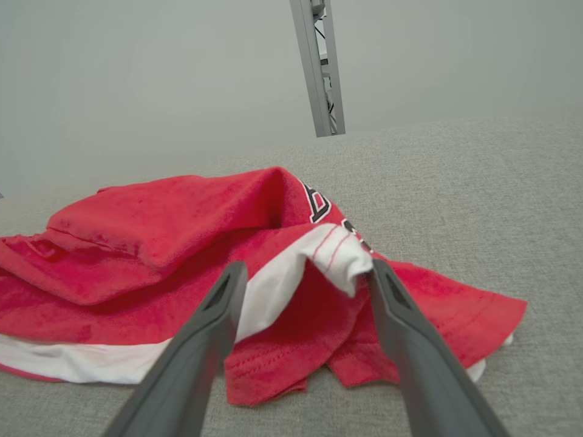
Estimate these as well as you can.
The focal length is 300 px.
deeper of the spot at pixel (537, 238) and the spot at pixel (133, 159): spot at pixel (133, 159)
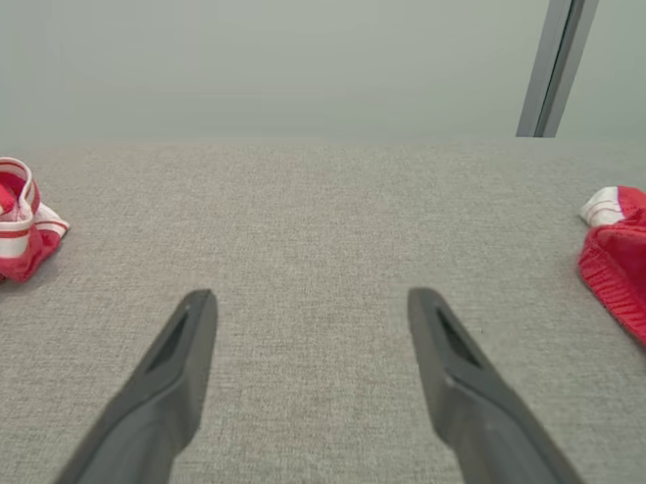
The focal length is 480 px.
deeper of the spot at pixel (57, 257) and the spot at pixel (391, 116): spot at pixel (391, 116)
